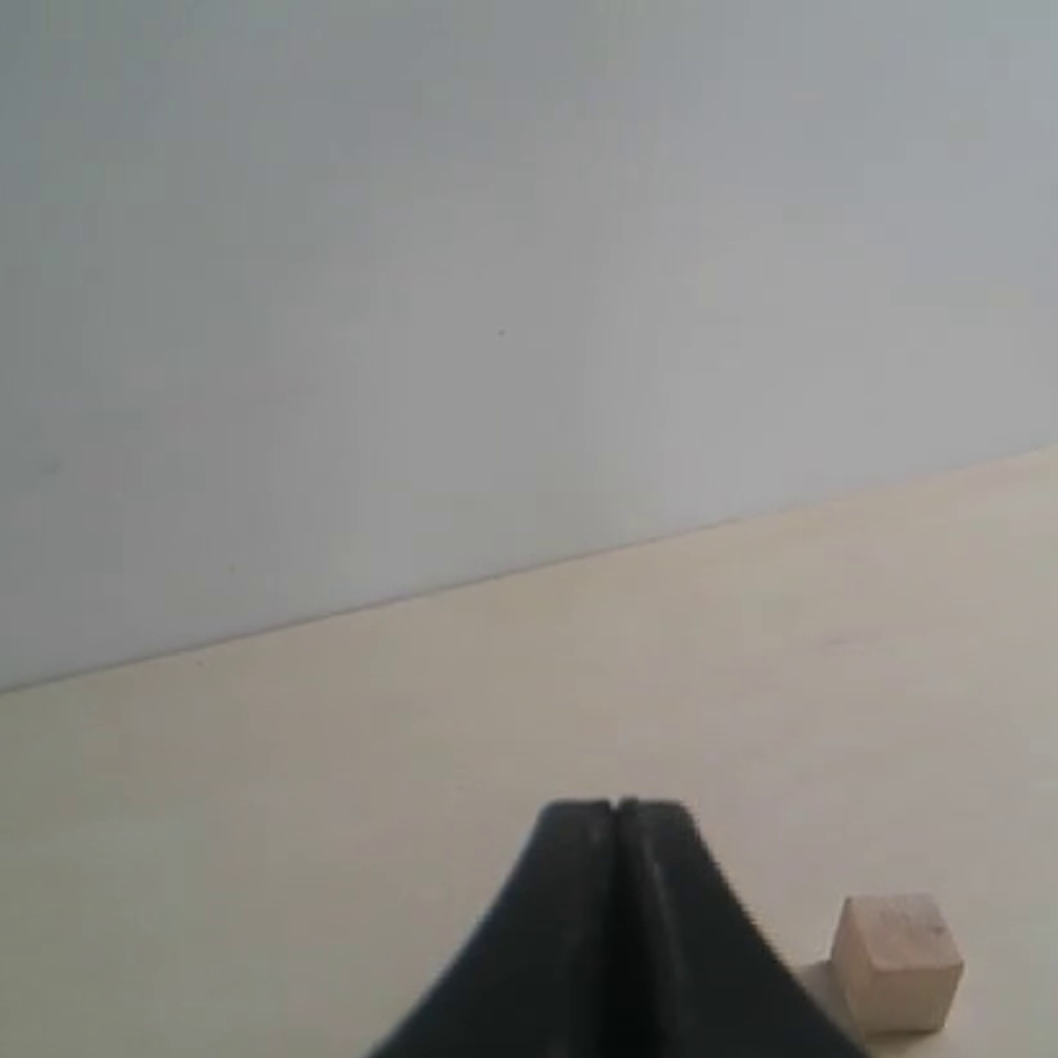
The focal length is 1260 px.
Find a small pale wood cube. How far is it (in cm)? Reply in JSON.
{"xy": [894, 956], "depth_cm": 50.2}
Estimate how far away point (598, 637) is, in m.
0.734
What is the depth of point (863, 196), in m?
0.754
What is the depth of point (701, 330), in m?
0.750
